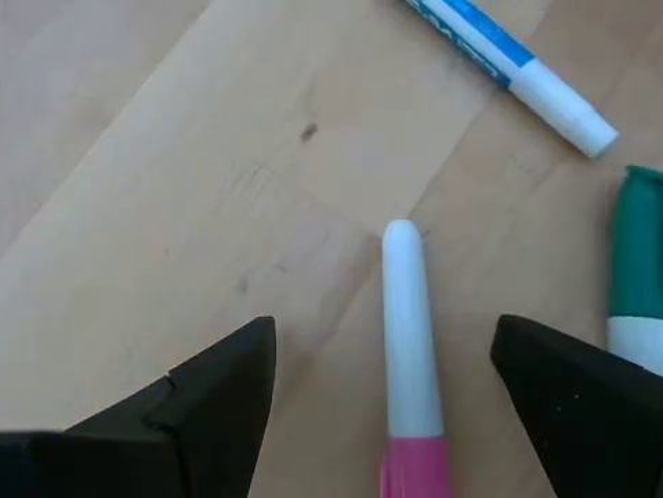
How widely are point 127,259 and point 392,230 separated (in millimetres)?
60

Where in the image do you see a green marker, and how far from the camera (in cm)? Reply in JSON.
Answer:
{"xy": [647, 270], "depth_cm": 8.1}

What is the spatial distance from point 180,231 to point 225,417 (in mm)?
45

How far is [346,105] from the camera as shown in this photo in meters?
0.100

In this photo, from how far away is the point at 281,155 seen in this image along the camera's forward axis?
101mm

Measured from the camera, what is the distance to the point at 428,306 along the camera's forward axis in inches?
3.59

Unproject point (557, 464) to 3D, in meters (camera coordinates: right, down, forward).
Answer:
(0.041, 0.039, 0.078)

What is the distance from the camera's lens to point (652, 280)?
81 mm

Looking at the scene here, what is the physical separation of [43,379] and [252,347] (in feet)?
0.172

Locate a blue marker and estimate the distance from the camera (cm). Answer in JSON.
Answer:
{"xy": [504, 62], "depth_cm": 9.3}

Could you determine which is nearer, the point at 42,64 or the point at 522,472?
the point at 522,472

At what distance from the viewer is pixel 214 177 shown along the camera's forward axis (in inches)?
4.04

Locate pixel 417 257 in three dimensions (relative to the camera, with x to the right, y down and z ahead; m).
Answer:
(0.018, 0.002, 0.091)

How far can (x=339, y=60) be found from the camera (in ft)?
0.336

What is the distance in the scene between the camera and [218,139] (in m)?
0.104

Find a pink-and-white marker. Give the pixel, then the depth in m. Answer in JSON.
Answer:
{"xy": [408, 345], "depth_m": 0.086}

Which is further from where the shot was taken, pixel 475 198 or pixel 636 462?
pixel 475 198

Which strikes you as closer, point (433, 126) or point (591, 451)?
point (591, 451)

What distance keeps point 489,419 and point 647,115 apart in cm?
7.0

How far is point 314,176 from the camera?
9.9 centimetres
